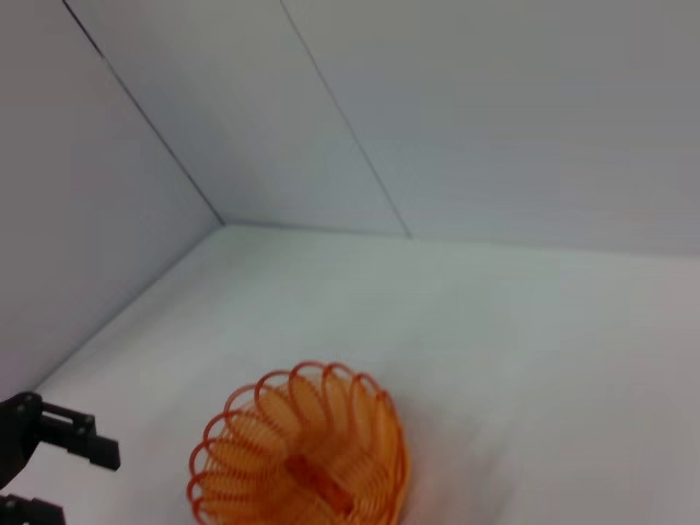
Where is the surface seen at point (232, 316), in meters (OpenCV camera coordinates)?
(-0.131, 0.055, 0.699)

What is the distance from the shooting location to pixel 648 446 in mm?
351

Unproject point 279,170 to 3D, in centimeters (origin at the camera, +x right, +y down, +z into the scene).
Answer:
(-8.4, -10.2, 71.8)

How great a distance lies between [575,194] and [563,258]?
62mm

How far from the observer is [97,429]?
648mm

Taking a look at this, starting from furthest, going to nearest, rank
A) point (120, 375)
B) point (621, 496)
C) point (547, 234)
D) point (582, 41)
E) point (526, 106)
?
1. point (120, 375)
2. point (547, 234)
3. point (526, 106)
4. point (582, 41)
5. point (621, 496)

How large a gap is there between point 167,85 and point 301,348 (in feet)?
1.171

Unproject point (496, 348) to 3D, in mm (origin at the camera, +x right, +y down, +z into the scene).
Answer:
(98, 59, 467)

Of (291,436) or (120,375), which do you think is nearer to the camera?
(291,436)

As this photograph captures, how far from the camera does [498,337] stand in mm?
474

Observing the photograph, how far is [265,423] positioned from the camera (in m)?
0.486

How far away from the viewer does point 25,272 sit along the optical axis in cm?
77.3

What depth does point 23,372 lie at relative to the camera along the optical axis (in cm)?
78.4

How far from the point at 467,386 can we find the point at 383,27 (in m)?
0.259

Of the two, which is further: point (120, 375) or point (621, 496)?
point (120, 375)

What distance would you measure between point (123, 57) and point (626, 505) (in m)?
0.695

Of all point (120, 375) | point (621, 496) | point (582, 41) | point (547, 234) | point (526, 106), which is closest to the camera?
point (621, 496)

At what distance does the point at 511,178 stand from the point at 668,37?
0.163m

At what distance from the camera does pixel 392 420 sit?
1.347 ft

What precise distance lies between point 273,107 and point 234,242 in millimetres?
269

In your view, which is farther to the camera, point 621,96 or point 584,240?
point 584,240

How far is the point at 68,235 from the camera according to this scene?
0.799 metres

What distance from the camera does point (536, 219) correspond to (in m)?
0.512
